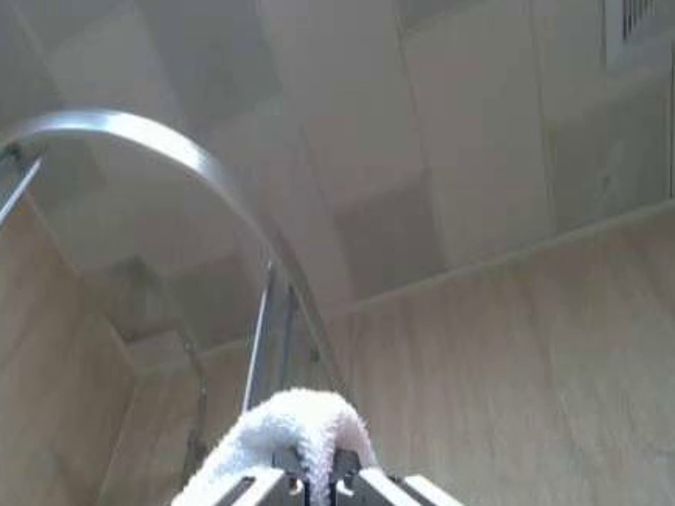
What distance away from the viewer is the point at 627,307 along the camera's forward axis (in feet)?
4.484

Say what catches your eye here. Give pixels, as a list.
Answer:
- towel (286, 430)

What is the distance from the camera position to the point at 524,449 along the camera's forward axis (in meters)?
1.206

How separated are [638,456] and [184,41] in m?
1.294

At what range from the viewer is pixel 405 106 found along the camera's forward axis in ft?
4.635

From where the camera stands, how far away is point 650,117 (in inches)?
56.08

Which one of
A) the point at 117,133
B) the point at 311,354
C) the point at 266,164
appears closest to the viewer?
the point at 117,133

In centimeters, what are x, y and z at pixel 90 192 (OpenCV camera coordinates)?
(-76.4, -14.3, 151.4)

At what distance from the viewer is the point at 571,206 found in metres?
1.536

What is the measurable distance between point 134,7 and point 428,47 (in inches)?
29.81

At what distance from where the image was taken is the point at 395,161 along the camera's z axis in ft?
4.851

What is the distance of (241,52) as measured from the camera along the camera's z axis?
53.00 inches

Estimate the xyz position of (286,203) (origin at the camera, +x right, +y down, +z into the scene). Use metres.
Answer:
(-0.158, -0.113, 1.540)

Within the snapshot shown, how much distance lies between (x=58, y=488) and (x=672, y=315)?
170.1cm

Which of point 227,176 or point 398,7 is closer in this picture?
point 227,176

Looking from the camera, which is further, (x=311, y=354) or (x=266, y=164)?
(x=266, y=164)

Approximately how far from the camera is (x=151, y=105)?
1.401 metres

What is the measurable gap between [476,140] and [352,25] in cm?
41.8
